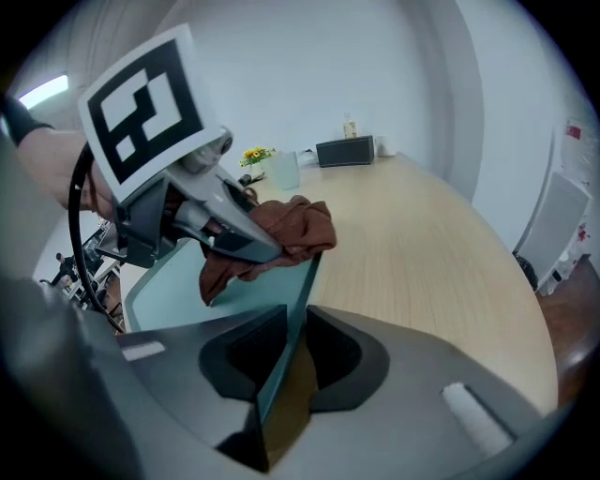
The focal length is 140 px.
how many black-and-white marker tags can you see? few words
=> just one
From where the camera sits, does the spot at pixel (381, 220) lie nearer than the spot at pixel (373, 198)? Write 1 for yes and 0 for no.
=> 1
Where along the depth axis is the cloth near (286, 226), counting from the camera in cm?
=> about 15.2 centimetres
Which is at a greater distance from the camera, the spot at pixel (395, 194) or the tray floor near (188, 282)?
=> the spot at pixel (395, 194)
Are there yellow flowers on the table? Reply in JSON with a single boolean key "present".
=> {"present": true}
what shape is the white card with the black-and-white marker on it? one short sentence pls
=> The marker card is square.
Does the spot at pixel (397, 127) fall at a range of less than 40 centimetres from the camera? Write 1 for yes and 0 for no.
=> 0
